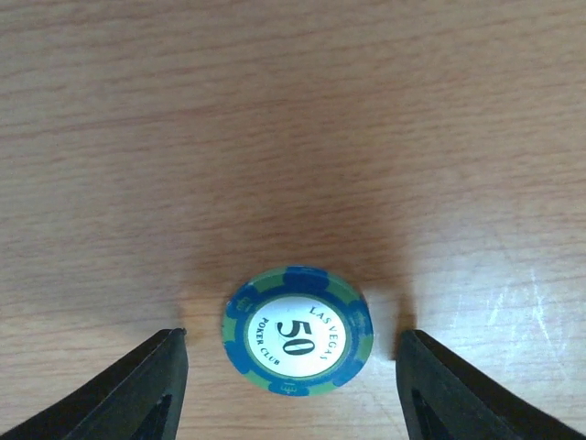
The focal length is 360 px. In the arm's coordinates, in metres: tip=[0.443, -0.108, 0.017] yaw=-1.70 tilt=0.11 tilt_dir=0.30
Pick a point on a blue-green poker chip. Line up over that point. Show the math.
Blue-green poker chip: at (298, 324)
Where the gripper would land: (292, 350)
Gap right in the picture ≈ 0.002 m
Gap up in the picture ≈ 0.008 m
Picture right, in the arm's axes = (cos(yaw), sin(yaw)) = (cos(-1.70), sin(-1.70)) = (-0.129, -0.992)
Picture up, in the arm's axes = (-sin(yaw), cos(yaw)) = (0.992, -0.129)
Move = gap right × picture right + gap up × picture up = 0.002 × (-0.129, -0.992) + 0.008 × (0.992, -0.129) = (0.008, -0.003) m
New position = tip + move = (0.443, -0.108) + (0.008, -0.003) = (0.451, -0.111) m
Length of the move = √(0.008² + (-0.003)²) = 0.009 m
Lined up to begin with (within 0.02 m)? 0.009 < 0.02, so yes
